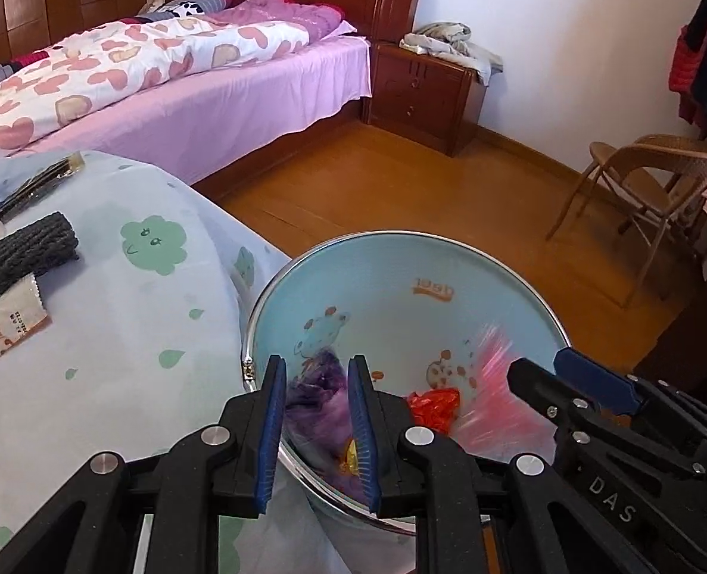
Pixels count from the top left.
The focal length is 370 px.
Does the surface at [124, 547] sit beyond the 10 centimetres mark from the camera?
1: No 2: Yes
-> 1
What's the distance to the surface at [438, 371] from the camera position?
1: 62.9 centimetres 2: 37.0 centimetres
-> 2
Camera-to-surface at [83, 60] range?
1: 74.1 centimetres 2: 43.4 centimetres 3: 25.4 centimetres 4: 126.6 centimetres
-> 1
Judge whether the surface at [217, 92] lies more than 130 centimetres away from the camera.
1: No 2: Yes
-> 1
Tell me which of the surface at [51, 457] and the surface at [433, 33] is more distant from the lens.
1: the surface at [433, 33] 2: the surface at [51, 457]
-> 1
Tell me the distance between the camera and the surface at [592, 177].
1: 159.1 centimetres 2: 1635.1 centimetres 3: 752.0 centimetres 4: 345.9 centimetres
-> 1
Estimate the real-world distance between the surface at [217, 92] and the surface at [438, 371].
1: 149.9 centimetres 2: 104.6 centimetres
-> 2
